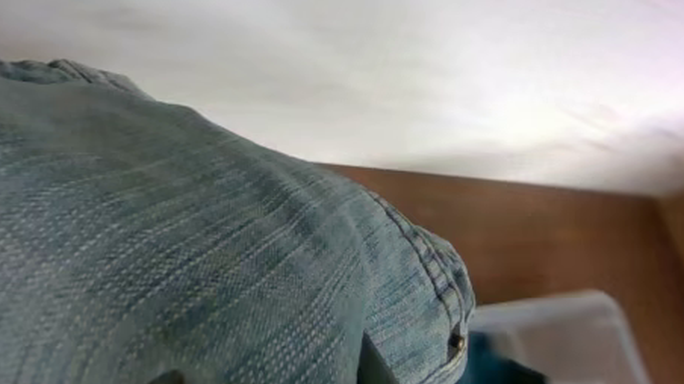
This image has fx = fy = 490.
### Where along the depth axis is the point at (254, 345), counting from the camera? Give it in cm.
about 7.2 cm

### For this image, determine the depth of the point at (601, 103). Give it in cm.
about 58.2 cm

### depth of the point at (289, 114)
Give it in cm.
about 48.1 cm

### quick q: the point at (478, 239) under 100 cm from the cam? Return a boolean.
true

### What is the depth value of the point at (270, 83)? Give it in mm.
about 426 mm

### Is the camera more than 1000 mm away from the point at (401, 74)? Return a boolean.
false

